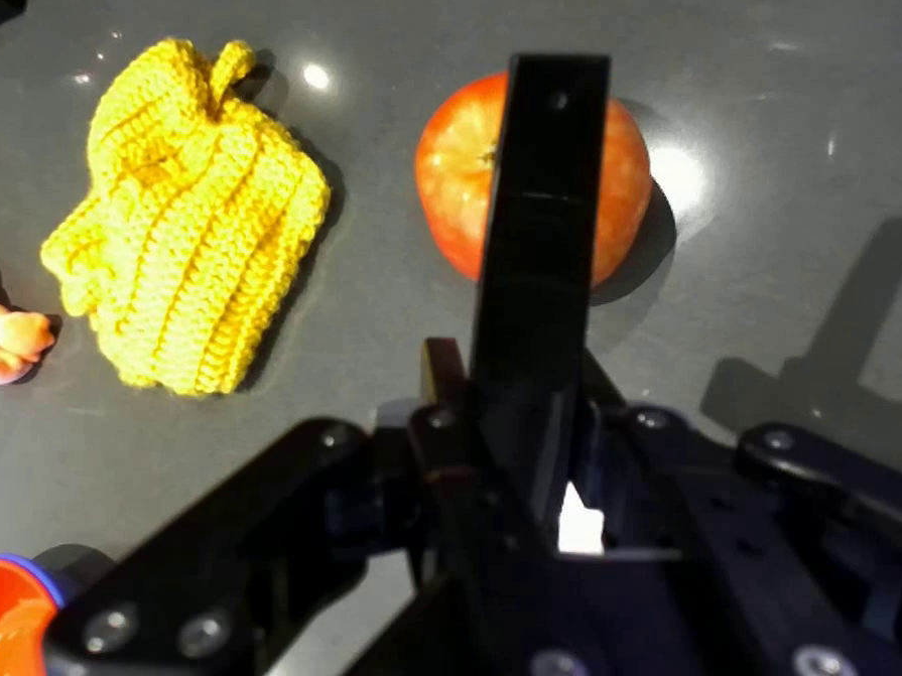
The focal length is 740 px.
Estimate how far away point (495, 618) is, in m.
0.075
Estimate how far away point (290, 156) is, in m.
0.378
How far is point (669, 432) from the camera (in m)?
0.124
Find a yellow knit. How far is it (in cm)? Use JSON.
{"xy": [170, 256], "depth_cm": 37.3}
